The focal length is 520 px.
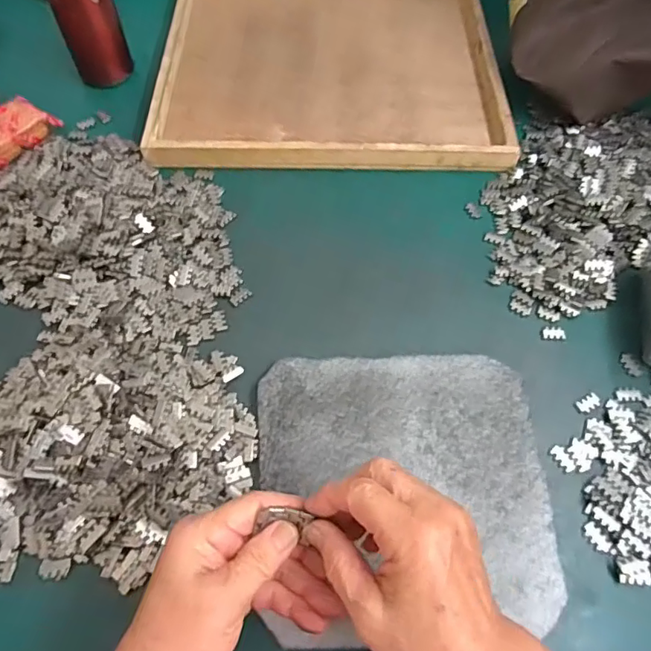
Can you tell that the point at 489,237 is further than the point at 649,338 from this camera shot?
Yes

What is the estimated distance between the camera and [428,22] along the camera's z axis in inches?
27.21

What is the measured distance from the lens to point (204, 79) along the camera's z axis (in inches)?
23.76

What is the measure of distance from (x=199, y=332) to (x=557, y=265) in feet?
1.12

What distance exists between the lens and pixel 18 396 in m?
0.41

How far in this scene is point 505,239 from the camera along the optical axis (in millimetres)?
520

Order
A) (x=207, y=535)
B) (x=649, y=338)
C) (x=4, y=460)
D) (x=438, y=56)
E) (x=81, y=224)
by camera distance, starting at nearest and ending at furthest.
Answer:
(x=207, y=535) → (x=4, y=460) → (x=649, y=338) → (x=81, y=224) → (x=438, y=56)

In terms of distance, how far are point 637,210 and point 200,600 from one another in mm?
509

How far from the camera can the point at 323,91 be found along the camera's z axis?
0.61 metres

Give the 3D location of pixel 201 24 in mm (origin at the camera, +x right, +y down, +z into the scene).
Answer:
(-160, -387, 648)

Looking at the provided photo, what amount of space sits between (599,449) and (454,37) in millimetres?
555

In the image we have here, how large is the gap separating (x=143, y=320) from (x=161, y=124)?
0.24m

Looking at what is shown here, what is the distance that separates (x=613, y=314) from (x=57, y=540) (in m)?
0.49

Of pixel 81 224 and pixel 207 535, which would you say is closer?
pixel 207 535

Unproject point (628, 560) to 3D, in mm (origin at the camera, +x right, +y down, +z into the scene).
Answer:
(215, 166, 377)

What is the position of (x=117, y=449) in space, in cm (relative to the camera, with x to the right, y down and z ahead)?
(-15.1, 8.9, 38.4)

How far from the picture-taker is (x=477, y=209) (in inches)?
21.21

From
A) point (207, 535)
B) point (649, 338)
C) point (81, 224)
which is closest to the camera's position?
point (207, 535)

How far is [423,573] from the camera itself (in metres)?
0.25

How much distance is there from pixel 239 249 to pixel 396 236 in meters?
0.16

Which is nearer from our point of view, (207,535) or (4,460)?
(207,535)

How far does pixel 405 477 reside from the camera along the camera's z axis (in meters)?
0.30

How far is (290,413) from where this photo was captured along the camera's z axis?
426 mm
